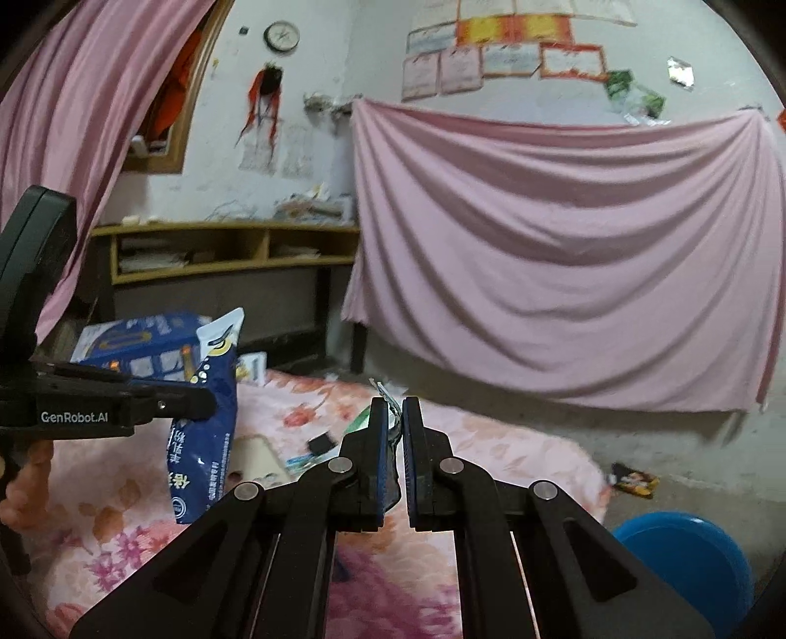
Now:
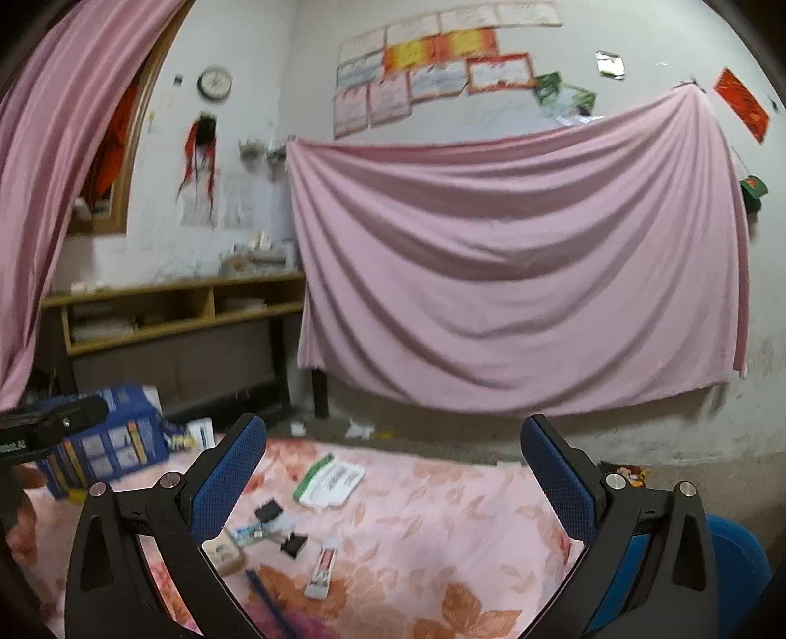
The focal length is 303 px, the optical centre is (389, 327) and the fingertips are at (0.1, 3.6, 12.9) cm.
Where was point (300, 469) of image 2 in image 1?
[353, 409]
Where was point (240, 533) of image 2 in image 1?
[291, 463]
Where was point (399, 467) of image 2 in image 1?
[449, 419]
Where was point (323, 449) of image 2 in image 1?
[376, 393]
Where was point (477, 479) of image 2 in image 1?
[521, 440]
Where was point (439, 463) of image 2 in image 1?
[486, 421]
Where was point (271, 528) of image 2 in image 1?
[322, 461]
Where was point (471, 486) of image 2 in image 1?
[515, 446]
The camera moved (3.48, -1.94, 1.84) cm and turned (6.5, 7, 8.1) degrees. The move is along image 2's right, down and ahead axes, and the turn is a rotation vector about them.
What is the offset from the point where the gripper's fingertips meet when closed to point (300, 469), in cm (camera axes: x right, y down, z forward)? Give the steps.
In image 1: (353, 409)
Lens distortion: too large to triangulate
Estimated depth ≈ 31.0 cm
Right of the camera ≈ -10.2 cm
Down from the camera ≈ 16.2 cm
Offset = (right, down, depth) - fingertips = (-10.2, 16.2, 31.0) - (0.1, 3.6, 12.9) = (-10.3, 12.6, 18.1) cm
Is that point where the fingertips would close? no
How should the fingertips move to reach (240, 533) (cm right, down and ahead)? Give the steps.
In image 1: (291, 463)
Lens distortion: too large to triangulate
Estimated depth ≈ 19.3 cm
Right of the camera ≈ -12.9 cm
Down from the camera ≈ 17.8 cm
Offset = (right, down, depth) - fingertips = (-12.9, 17.8, 19.3) - (0.1, 3.6, 12.9) = (-13.0, 14.2, 6.4) cm
Is that point where the fingertips would close? no
